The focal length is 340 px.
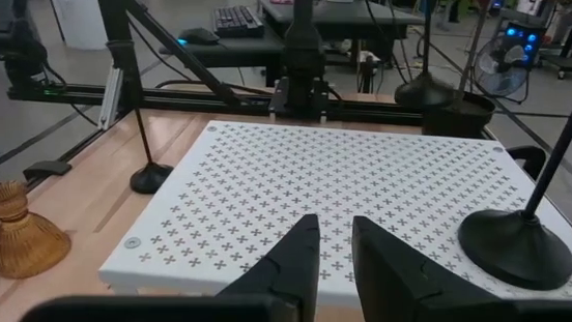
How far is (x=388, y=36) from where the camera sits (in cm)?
101.6

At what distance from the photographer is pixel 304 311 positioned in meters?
0.065

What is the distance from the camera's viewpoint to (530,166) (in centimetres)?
54.5

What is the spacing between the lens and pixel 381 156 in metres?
0.319

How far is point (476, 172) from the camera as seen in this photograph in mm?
298

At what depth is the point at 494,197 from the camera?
26.7cm

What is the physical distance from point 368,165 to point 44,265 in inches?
13.94

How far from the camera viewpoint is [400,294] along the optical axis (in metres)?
0.064

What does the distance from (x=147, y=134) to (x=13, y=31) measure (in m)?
0.360

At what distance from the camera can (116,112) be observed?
69.7 cm

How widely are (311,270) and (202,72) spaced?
67.2cm

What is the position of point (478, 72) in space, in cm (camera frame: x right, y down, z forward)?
(187.3, -85.7, 319.9)

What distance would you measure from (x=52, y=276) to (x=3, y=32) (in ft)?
1.949

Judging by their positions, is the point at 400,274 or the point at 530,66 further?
the point at 530,66

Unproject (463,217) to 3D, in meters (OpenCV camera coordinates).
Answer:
(0.134, 0.043, 0.244)

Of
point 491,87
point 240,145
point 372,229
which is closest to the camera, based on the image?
point 372,229

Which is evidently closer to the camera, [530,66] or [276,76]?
[276,76]

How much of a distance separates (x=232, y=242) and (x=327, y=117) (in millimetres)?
516

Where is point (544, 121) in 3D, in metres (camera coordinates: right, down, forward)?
(2.088, -0.319, 2.603)

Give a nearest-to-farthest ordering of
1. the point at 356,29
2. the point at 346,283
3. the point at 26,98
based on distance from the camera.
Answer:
the point at 346,283
the point at 26,98
the point at 356,29

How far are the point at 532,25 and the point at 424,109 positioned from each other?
381.1cm

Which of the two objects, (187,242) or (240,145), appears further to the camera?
(240,145)

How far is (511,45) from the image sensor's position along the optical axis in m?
3.296
